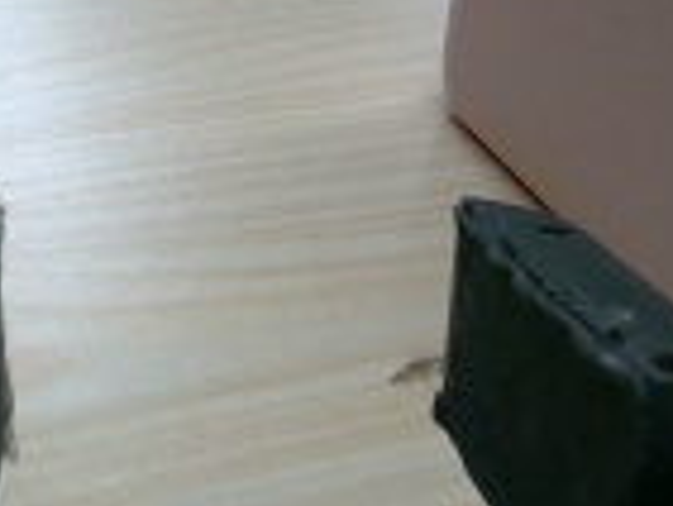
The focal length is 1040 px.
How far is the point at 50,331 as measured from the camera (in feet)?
0.64

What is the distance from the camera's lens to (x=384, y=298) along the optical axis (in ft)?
0.72

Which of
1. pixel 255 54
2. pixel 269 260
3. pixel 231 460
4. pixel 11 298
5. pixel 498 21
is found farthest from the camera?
pixel 255 54

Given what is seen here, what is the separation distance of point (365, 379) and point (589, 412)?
0.11 meters

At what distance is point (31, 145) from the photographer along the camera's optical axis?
0.25m

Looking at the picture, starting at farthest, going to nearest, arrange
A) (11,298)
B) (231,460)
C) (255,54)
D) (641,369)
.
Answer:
(255,54), (11,298), (231,460), (641,369)

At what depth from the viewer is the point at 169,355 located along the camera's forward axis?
19.5 centimetres

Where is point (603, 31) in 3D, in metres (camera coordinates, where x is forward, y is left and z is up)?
(0.218, -0.052, 0.045)

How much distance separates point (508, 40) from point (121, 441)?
0.445 feet

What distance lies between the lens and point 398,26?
329 millimetres

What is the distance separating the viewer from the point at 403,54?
12.33 inches

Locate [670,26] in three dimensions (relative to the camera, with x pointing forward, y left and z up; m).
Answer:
(0.200, -0.059, 0.041)

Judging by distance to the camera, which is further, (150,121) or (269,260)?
(150,121)

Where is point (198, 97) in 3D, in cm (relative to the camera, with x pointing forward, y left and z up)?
(27.8, 3.8, 4.2)

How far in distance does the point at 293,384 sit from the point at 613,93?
8.8cm

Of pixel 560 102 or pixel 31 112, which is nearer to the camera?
pixel 560 102

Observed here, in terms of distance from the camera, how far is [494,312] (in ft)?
0.33

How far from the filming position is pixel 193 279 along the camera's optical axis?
215 millimetres

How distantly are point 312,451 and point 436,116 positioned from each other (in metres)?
0.13

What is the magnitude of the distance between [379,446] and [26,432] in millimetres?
61

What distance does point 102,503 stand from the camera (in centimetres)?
16.2

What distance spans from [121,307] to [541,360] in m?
0.13

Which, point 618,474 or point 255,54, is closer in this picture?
point 618,474
